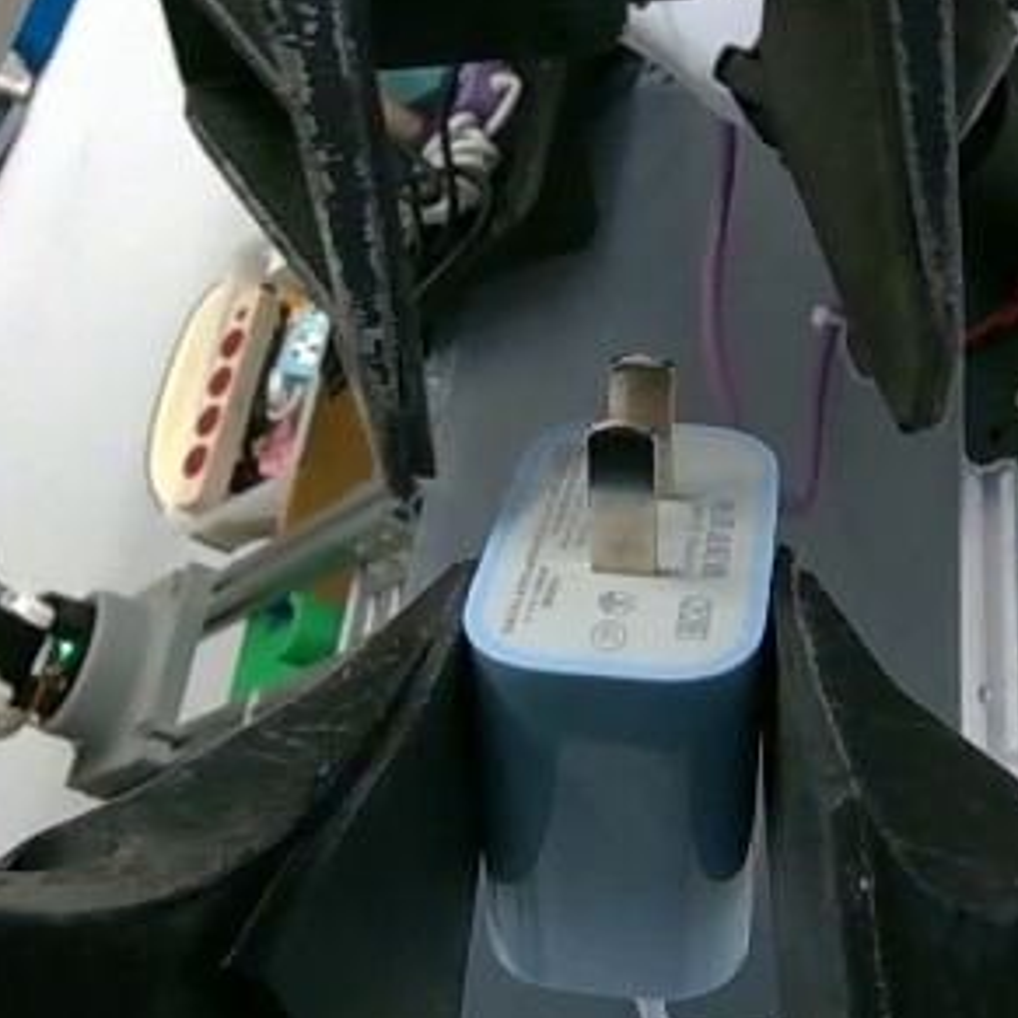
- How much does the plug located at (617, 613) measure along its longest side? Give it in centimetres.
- 6.3 cm
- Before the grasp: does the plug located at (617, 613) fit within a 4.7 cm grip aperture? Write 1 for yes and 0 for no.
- 1
